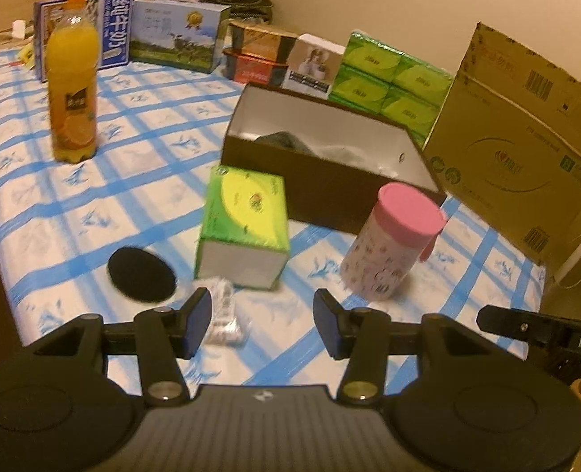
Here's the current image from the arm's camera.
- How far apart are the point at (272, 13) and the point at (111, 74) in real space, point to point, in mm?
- 1065 millimetres.
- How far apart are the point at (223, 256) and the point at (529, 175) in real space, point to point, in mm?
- 644 millimetres.
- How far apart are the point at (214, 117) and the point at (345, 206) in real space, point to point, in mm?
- 381 millimetres.
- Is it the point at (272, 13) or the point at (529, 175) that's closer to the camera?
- The point at (529, 175).
